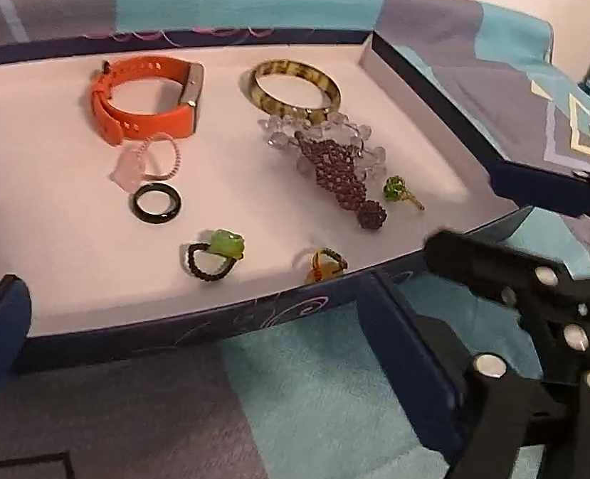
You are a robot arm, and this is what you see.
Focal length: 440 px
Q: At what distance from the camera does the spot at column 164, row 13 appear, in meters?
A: 0.289
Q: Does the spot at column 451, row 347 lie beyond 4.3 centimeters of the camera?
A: yes
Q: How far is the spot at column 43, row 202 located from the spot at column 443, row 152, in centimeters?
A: 24.2
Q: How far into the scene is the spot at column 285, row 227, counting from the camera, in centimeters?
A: 20.6
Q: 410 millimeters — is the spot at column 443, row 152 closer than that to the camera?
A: yes
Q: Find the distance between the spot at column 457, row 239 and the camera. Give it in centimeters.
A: 14.5
